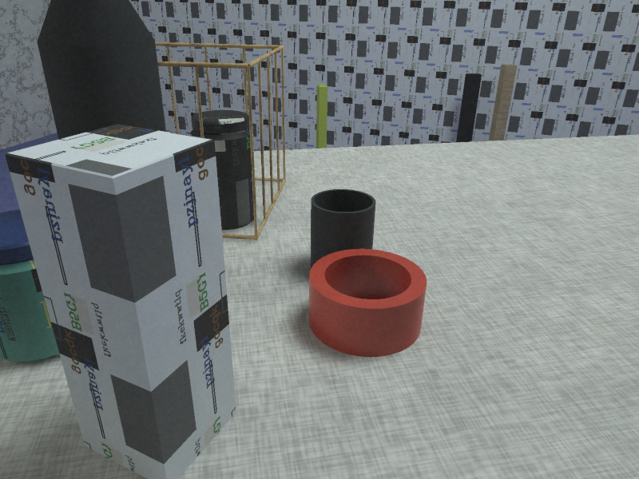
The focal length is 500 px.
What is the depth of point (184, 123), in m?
4.095
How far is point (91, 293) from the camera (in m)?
0.253
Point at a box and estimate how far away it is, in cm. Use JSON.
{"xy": [133, 288], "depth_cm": 23.6}
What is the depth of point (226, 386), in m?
0.335
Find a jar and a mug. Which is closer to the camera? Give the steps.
Jar: at (230, 163), depth ~ 58.6 cm
Mug: at (339, 224), depth ~ 49.0 cm
Depths: 49.0 < 58.6
Closer: mug
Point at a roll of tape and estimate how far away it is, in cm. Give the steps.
Position in the image: (367, 317)
Endpoints: (309, 302), (423, 302)
Apparent size = 423 - 309 = 114 px
Actual size ~ 9.6 cm
Distance from the camera = focal length * actual size / apparent size = 500 * 9.6 / 114 = 42.1 cm
